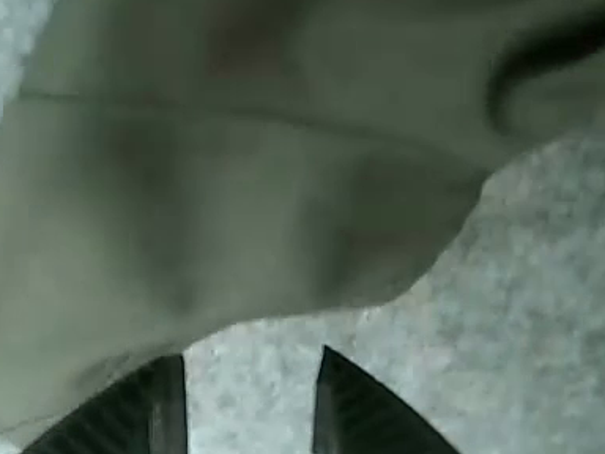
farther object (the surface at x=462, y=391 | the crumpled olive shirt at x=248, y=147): the surface at x=462, y=391
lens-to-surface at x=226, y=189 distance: 14cm
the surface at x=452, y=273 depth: 17cm
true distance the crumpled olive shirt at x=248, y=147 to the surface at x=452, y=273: 6cm
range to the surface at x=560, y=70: 14cm
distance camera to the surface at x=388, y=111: 14cm
